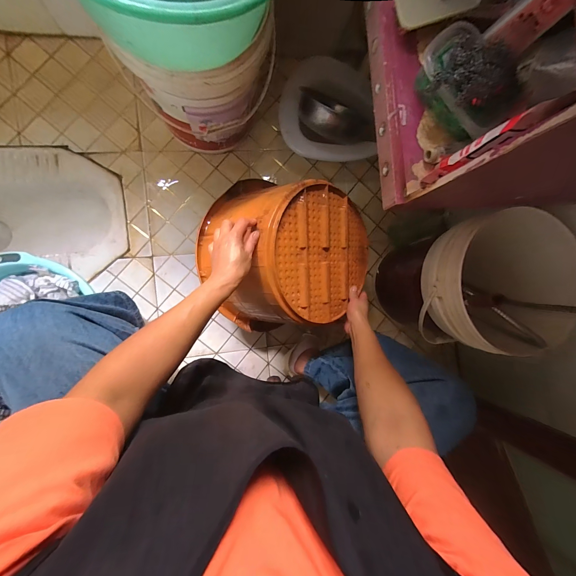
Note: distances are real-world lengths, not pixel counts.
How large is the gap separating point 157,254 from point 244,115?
44.4 cm

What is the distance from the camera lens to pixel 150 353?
0.310m

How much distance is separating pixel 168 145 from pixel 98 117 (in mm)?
197

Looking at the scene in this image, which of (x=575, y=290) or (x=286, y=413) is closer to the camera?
(x=286, y=413)

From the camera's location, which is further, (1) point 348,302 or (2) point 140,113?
(2) point 140,113

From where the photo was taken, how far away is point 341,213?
22.47 inches

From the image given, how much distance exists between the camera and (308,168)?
2.768 ft

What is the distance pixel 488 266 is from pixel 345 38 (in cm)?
84.7

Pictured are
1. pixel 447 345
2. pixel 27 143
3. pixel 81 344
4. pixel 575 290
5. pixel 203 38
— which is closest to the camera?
pixel 81 344

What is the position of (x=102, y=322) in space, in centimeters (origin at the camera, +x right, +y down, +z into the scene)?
(-27.6, 5.2, 39.6)

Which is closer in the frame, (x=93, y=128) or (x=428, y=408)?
(x=428, y=408)

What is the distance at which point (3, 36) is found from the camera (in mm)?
708

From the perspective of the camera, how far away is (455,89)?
1.259 feet

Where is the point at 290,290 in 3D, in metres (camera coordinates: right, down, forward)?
(0.005, 0.005, 0.498)

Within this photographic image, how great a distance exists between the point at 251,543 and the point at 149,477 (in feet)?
0.273

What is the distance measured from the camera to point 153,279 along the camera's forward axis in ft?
2.508

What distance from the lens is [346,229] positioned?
58.2 cm

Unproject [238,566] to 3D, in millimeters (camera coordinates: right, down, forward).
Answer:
(-30, 171, 163)

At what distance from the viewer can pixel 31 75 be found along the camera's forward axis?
2.366ft

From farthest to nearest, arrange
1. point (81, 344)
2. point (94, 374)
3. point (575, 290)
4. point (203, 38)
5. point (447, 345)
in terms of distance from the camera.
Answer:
1. point (447, 345)
2. point (575, 290)
3. point (203, 38)
4. point (81, 344)
5. point (94, 374)

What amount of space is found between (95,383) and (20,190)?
2.809ft

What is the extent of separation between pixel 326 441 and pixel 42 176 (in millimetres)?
999

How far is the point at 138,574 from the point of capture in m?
0.139
